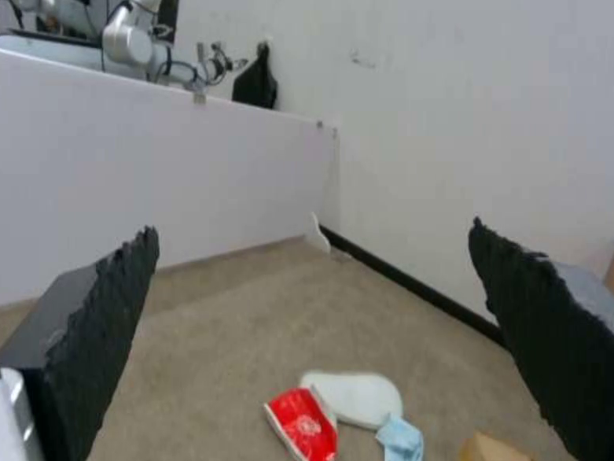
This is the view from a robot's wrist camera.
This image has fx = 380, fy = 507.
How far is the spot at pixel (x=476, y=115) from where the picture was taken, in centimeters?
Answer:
150.4
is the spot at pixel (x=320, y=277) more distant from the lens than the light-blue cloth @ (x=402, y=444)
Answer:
yes
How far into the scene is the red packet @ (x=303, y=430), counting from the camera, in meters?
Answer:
0.746
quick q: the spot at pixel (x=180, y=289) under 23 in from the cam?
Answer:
no
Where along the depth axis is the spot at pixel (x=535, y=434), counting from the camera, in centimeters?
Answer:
105.3
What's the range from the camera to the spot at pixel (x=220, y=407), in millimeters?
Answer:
775
